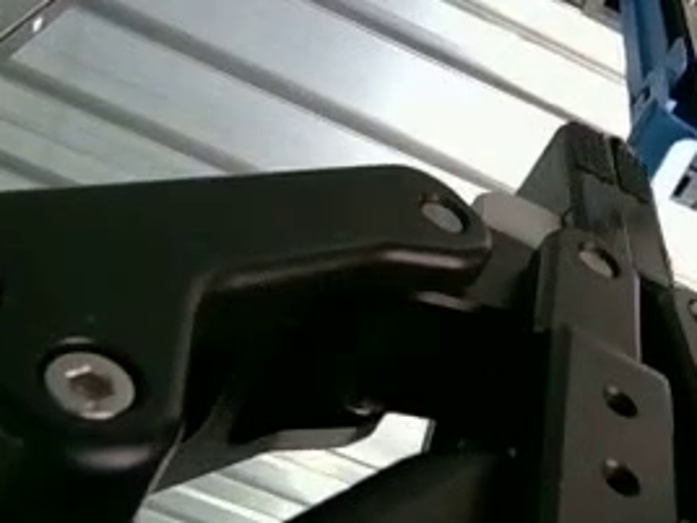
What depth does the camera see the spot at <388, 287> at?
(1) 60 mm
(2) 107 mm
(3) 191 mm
(2)
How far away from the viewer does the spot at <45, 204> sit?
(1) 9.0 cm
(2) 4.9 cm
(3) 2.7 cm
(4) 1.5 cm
(1)
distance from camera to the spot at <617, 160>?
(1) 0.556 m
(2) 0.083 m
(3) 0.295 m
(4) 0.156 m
(4)
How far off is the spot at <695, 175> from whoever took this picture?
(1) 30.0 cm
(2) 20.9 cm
(2)
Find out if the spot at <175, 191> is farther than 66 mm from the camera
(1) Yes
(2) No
(1)
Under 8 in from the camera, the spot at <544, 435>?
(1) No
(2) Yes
(2)
